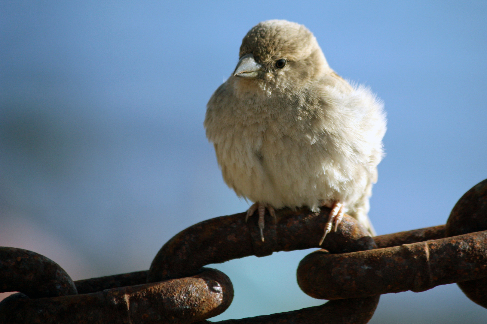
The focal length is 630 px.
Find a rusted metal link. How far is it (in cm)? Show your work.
Location: (249, 241)
Opposite edges: (155, 256), (362, 227)
Apparent size = √((362 - 155)² + (256 - 227)²) = 209 px
Actual size ≈ 7.0 cm
Distance = focal length · actual size / apparent size = 630 · 7.0 / 209 = 21.1 cm
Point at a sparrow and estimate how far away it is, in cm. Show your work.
Location: (295, 128)
Opposite edges: (244, 37), (371, 233)
Apparent size = √((371 - 244)² + (233 - 37)²) = 234 px
Actual size ≈ 10.1 cm
Distance = focal length · actual size / apparent size = 630 · 10.1 / 234 = 27.2 cm
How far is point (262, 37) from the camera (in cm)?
29.0
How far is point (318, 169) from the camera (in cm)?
26.1
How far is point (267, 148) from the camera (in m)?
0.266
